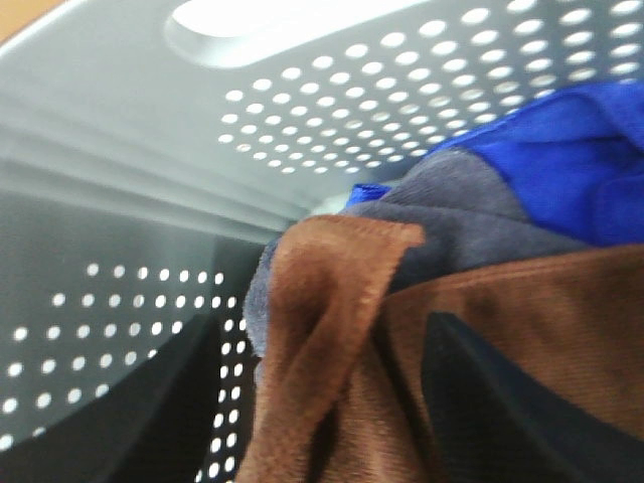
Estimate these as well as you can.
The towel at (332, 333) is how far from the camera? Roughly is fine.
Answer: 13 cm
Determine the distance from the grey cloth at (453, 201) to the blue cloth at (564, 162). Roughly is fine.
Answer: 4 cm
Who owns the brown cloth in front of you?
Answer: I can't tell from the photo who owns it.
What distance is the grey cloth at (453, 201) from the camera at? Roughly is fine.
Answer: 18 cm
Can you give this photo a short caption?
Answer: Crumpled cloths in a perforated basket
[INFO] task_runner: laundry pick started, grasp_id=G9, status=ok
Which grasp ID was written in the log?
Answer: The log gives the grasp ID as G9.
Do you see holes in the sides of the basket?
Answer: Yes, many small holes.
